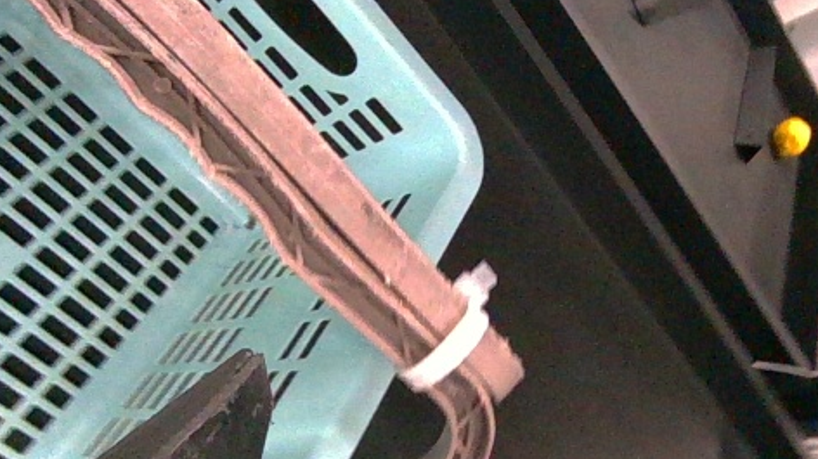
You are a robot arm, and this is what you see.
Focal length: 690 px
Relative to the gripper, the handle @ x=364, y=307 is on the left.
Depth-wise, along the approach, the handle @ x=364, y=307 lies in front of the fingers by 0.06 m.
